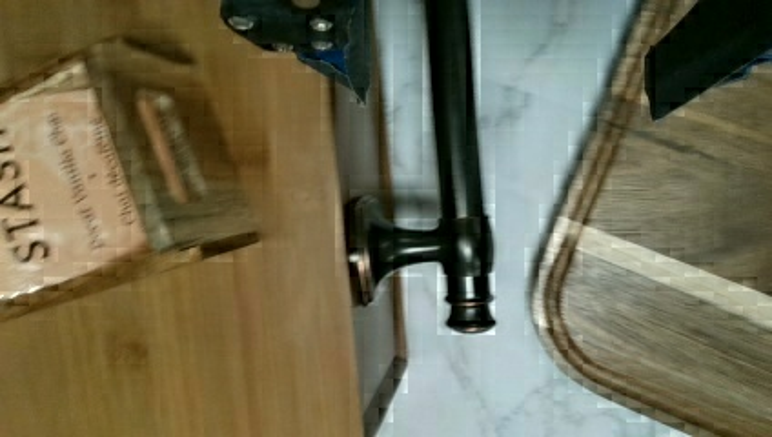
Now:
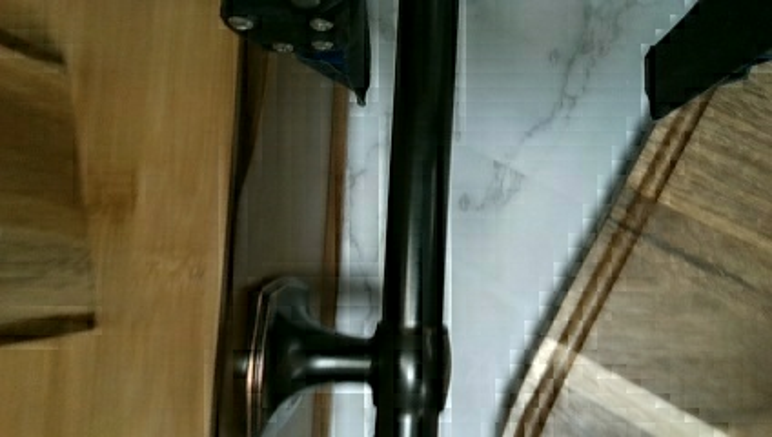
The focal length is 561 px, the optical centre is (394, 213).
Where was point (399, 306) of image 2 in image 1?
[454, 206]
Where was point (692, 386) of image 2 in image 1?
[673, 238]
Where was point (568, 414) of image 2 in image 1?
[582, 269]
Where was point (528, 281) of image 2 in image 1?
[542, 177]
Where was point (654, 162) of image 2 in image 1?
[632, 72]
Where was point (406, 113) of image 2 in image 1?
[440, 62]
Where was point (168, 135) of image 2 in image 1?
[285, 105]
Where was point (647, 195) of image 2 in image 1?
[628, 98]
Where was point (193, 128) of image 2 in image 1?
[302, 98]
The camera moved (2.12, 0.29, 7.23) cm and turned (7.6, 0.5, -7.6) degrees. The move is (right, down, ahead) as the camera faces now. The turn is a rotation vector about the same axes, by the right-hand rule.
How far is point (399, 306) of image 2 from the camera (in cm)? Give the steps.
Match in image 1: (454, 206)
Lens distortion: small
Corrected for the turn = (454, 206) rotated by (-7.6, -0.5, 7.6) degrees = (445, 288)
Disparity in x = 445 - 399 = 46 px
Pixels from centre = 445 - 394 = 51 px
Depth = (focal length × move right - pixels from centre × move ahead) / disparity = (561 × 2.12 - 51 × 7.23) / 46 = (1189.32 - 368.73) / 46 = 820.59 / 46 = 17.8 cm
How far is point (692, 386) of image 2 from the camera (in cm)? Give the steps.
Match in image 1: (673, 238)
Lens distortion: small
Corrected for the turn = (673, 238) rotated by (-7.6, -0.5, 7.6) degrees = (661, 350)
Disparity in y = 350 - 386 = -36 px
Pixels from centre = 350 - 213 = 137 px
Depth = (focal length × move down - pixels from centre × move ahead) / disparity = (561 × 0.29 - 137 × 7.23) / (-36) = (162.69 - 990.51) / (-36) = -827.82 / (-36) = 23.0 cm
